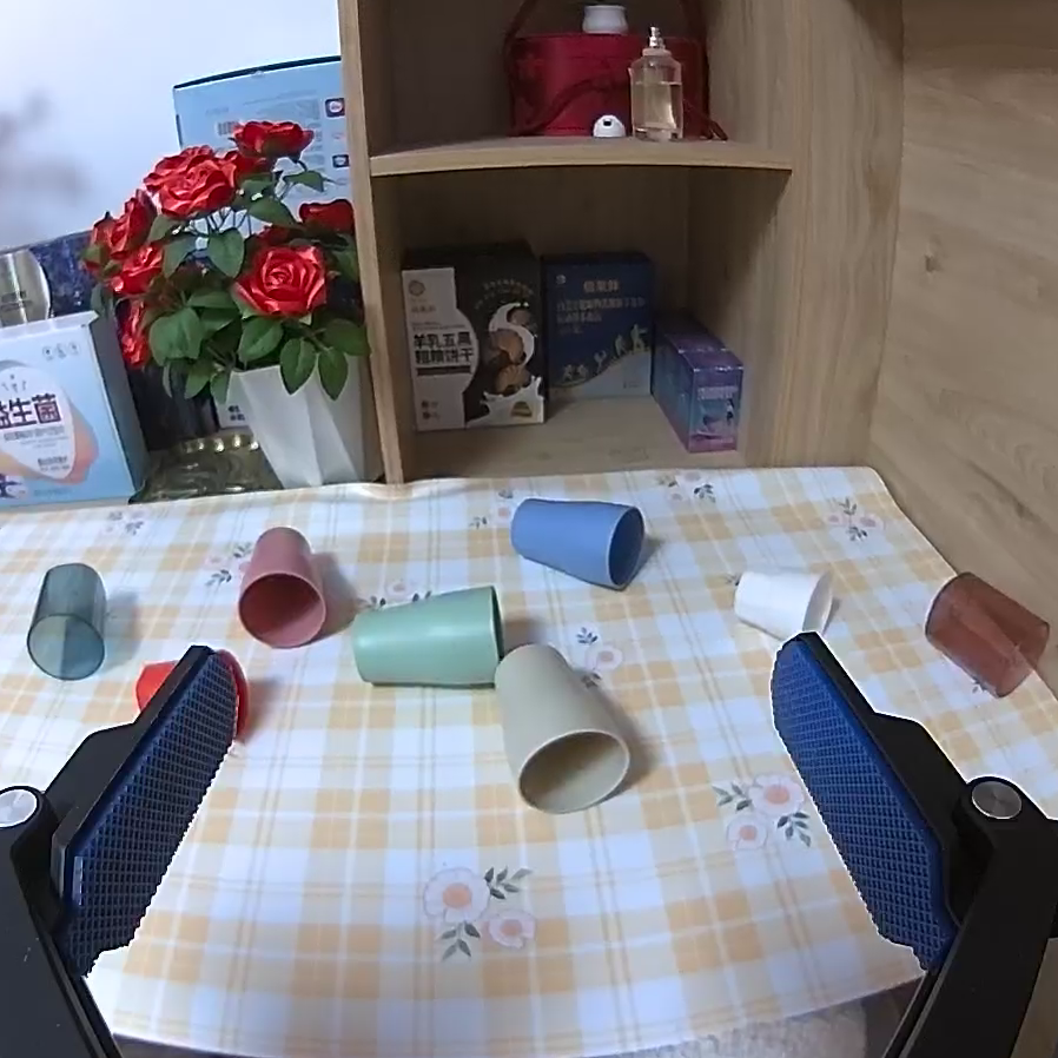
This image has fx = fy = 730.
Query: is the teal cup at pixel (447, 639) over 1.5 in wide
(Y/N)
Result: Y.
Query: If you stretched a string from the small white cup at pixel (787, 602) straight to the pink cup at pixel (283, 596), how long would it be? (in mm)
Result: Roughly 419 mm.
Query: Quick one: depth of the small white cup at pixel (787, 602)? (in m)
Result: I'd say 0.523 m.
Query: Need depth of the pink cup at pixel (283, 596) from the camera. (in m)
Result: It's about 0.610 m away.
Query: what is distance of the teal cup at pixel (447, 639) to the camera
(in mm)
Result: 501 mm, roughly.
